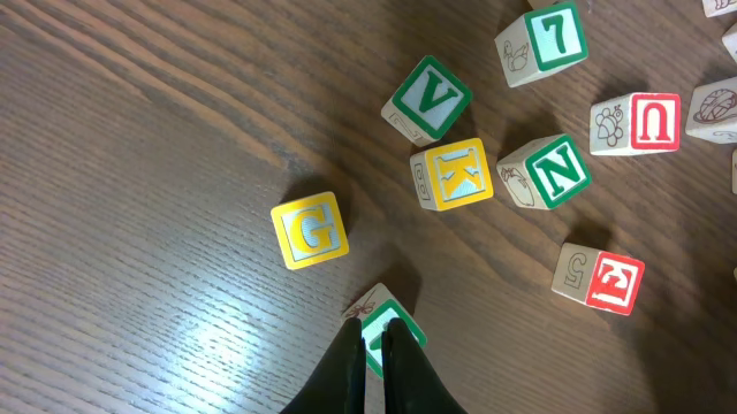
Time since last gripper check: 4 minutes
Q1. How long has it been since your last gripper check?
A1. 4 minutes

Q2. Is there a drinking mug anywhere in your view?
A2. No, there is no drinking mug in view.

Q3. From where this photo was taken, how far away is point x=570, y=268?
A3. The camera is 0.211 metres from point x=570, y=268.

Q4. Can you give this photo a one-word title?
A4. Blocks

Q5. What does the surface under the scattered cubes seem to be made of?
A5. It seems to be made of dark wood.

